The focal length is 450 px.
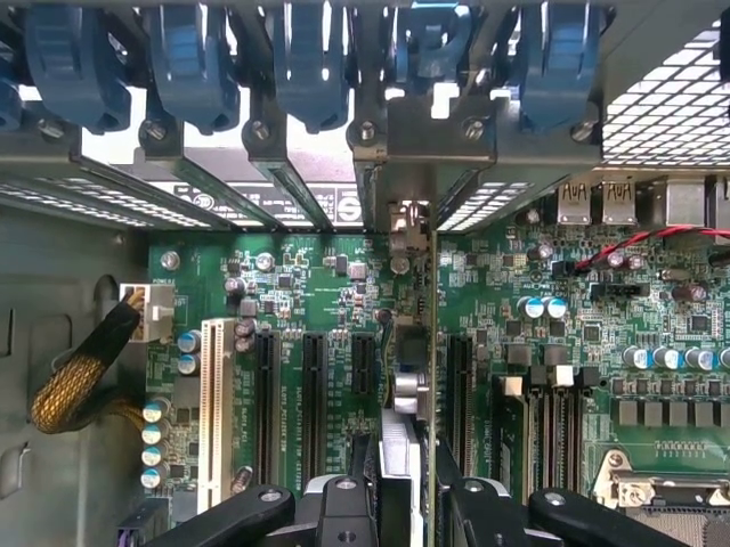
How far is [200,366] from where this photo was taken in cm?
19.1

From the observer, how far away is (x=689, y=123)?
0.117m

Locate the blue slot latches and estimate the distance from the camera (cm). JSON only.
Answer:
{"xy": [309, 58], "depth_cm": 7.2}

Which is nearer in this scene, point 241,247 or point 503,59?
point 503,59

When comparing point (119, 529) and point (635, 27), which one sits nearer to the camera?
point (635, 27)

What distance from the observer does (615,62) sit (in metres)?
0.084

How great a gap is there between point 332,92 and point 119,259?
0.493 feet

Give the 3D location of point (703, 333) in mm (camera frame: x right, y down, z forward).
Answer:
(146, 23, 191)

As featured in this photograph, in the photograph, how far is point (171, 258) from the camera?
0.196m

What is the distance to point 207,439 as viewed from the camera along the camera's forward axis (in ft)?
0.596

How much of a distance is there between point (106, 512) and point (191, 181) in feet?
0.492

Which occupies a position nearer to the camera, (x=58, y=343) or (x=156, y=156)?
(x=156, y=156)

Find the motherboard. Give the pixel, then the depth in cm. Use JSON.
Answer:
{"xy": [569, 343], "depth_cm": 19.3}

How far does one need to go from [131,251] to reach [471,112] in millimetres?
166

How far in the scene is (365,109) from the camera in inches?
3.36

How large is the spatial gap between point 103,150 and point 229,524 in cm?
7.9

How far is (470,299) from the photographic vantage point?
194mm

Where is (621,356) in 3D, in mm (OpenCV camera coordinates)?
(111, 33, 192)

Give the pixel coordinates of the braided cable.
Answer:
[81,377]

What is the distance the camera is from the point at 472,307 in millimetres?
194

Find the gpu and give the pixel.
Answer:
[407, 377]
